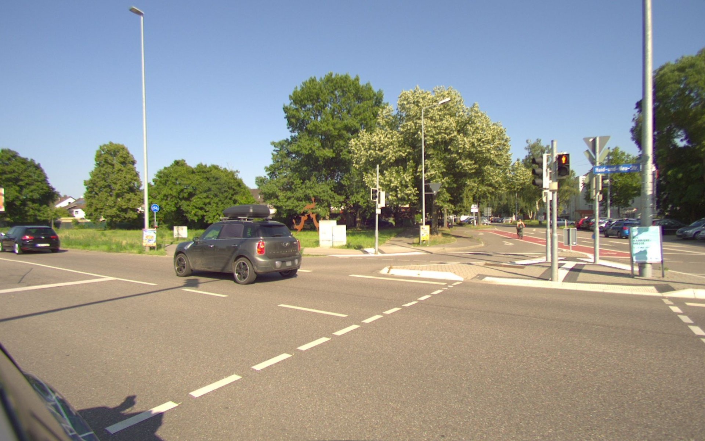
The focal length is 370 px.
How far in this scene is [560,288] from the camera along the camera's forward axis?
26.9ft

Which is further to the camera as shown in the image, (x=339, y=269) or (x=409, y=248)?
(x=409, y=248)

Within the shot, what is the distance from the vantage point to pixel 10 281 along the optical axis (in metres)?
9.60

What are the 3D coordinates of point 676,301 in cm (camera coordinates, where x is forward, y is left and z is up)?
(672, -605, -147)

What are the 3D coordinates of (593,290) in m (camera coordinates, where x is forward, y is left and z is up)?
(7.88, -5.31, -1.50)

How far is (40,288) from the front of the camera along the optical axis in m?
8.42

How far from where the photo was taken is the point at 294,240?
8427 millimetres

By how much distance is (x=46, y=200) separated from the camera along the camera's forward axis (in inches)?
2899

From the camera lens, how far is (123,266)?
1310cm

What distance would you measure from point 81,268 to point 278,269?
28.2 ft

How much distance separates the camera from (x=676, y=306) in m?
6.39

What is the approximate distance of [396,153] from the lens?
1041 inches

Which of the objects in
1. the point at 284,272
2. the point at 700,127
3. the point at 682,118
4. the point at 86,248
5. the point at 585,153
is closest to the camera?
the point at 284,272

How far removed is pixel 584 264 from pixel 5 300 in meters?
16.2

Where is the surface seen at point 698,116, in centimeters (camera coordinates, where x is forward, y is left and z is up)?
(4292, -4122, 1170)

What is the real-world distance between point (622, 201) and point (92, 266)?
2559 inches

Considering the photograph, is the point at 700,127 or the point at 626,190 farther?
the point at 626,190

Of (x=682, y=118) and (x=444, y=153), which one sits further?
(x=682, y=118)

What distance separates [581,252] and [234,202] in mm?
48326

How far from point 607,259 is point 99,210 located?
69373 mm

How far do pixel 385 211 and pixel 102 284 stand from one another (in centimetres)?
5736

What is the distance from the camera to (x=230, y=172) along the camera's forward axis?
205 feet

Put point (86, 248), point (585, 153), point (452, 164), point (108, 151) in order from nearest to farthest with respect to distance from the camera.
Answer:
point (585, 153)
point (86, 248)
point (452, 164)
point (108, 151)
